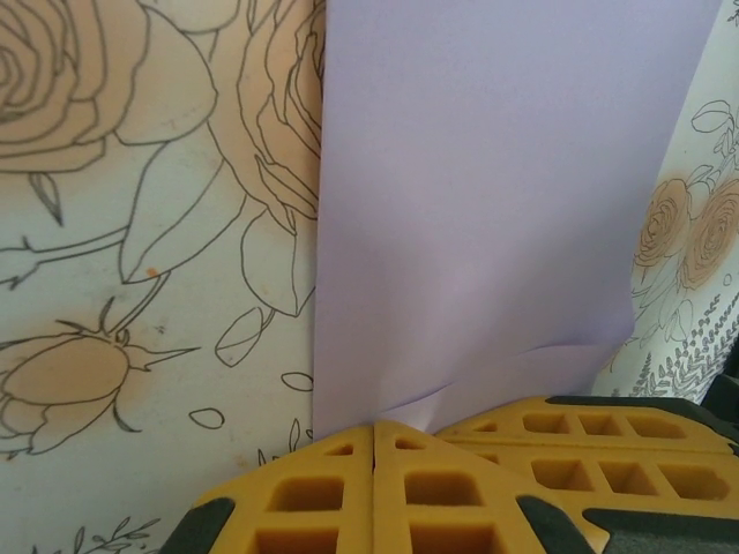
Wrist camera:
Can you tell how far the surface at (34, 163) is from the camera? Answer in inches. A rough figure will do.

2 inches

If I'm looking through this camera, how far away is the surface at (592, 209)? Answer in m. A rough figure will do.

0.11 meters

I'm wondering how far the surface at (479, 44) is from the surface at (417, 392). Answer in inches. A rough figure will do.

3 inches

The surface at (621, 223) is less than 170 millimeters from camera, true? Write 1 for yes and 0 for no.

1

